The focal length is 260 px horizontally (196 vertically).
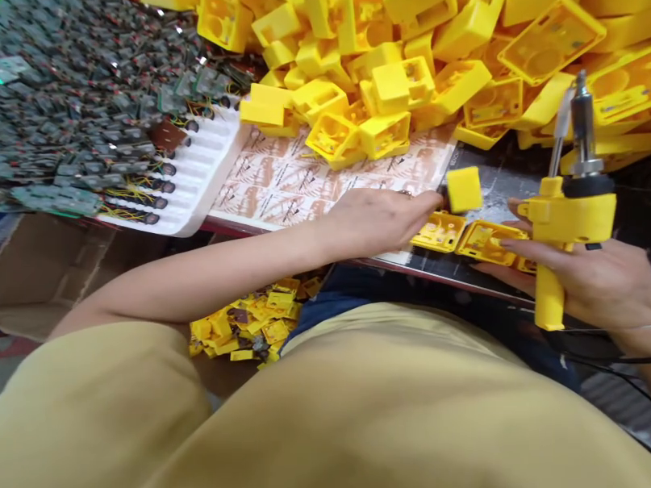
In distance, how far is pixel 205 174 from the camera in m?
0.295

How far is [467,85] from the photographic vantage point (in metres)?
0.200

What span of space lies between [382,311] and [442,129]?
11.81 inches

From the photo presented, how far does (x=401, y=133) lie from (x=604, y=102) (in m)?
0.145

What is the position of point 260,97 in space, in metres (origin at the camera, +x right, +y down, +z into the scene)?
(-0.065, -0.196, 0.254)

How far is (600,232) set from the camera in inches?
5.44

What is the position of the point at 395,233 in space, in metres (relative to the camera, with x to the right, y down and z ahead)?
(0.057, -0.012, 0.206)

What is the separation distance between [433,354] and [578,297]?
0.370 feet

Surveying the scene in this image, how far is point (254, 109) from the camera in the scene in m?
0.264

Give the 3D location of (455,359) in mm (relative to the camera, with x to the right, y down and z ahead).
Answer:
(98, 115, 195)

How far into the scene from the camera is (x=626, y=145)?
0.195 metres

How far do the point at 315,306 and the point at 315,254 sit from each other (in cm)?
24.9

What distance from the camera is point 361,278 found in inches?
16.52

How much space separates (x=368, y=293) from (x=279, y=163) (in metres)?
0.279

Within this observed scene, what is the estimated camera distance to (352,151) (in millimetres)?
259

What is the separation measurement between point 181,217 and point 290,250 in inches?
6.26

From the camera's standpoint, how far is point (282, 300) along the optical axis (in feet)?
1.557

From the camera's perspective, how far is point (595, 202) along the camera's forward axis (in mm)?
135
